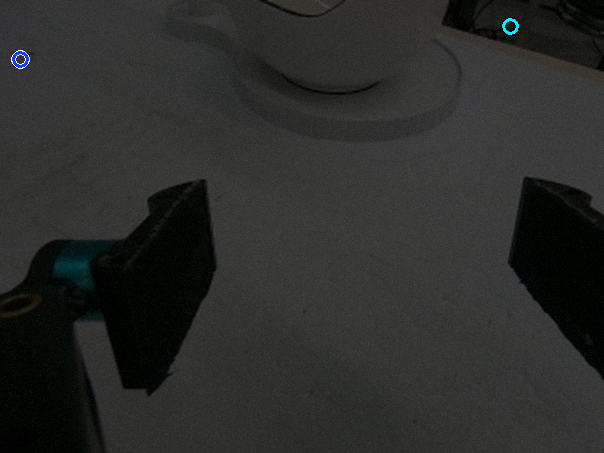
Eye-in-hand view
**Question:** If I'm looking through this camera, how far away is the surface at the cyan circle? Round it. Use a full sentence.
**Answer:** From the viewpoint of this photo, the surface at the cyan circle is 180 cm away.

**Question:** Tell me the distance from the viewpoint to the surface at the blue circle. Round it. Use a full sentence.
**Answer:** Seen from the camera, the surface at the blue circle lies at a depth of 31 cm.

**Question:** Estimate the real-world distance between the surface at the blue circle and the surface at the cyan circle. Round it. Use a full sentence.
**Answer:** Measured point to point, the surface at the blue circle and the surface at the cyan circle are 205 cm apart.

